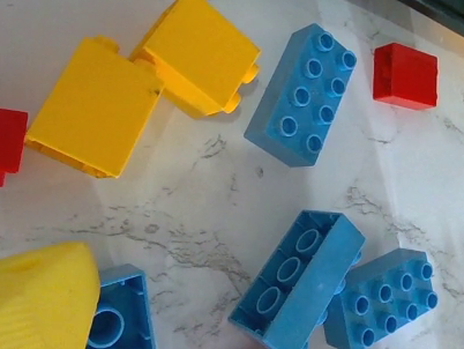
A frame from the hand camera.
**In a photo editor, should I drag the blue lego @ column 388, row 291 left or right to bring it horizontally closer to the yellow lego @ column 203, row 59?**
Left.

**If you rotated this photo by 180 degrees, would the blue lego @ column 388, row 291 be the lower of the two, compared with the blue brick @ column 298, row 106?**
No.

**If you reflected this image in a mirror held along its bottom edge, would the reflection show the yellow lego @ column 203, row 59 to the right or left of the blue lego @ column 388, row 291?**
Left.

